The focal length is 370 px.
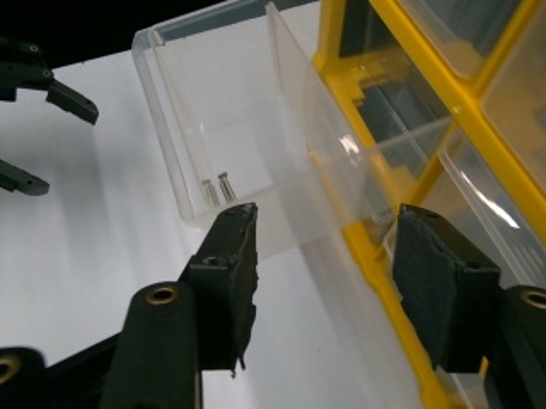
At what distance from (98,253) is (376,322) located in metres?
0.260

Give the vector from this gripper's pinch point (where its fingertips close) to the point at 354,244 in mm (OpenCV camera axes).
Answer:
(56, 28, 205)

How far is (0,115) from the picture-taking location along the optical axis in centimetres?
43.4

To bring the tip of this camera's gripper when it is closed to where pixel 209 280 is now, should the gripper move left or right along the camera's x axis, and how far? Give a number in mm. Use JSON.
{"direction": "left", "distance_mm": 26}

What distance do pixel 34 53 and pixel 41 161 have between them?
131 mm

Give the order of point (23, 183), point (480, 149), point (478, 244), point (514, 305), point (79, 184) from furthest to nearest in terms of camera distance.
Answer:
point (79, 184) → point (23, 183) → point (478, 244) → point (480, 149) → point (514, 305)

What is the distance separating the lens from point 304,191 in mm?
164

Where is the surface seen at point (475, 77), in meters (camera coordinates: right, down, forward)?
(0.076, -0.048, 0.135)

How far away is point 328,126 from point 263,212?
0.246 feet

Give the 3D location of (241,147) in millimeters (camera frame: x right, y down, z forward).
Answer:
(-33, -61, 400)

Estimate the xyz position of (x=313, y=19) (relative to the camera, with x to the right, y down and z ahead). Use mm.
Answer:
(28, -129, 256)

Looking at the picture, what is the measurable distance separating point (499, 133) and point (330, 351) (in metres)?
0.228

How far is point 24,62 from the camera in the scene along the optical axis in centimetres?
30.7

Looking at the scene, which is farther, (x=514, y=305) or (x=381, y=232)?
(x=381, y=232)

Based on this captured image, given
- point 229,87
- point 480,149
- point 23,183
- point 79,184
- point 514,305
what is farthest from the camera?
point 79,184

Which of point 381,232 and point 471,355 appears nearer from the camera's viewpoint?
point 471,355

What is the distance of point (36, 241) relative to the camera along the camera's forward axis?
0.361 metres

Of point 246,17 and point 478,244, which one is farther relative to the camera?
point 246,17

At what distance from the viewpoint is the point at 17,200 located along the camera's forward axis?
38.2 cm

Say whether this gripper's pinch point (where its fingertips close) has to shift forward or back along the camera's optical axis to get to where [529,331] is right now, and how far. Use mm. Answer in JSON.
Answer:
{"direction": "back", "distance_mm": 55}

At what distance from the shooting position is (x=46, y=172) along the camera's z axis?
15.61 inches

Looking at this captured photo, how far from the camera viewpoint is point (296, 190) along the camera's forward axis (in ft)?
0.526

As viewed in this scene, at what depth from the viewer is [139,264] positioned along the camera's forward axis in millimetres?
345

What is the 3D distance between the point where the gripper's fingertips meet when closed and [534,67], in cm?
8.6

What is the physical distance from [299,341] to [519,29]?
0.862ft

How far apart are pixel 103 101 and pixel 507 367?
18.46 inches

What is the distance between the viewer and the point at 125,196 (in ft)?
1.245
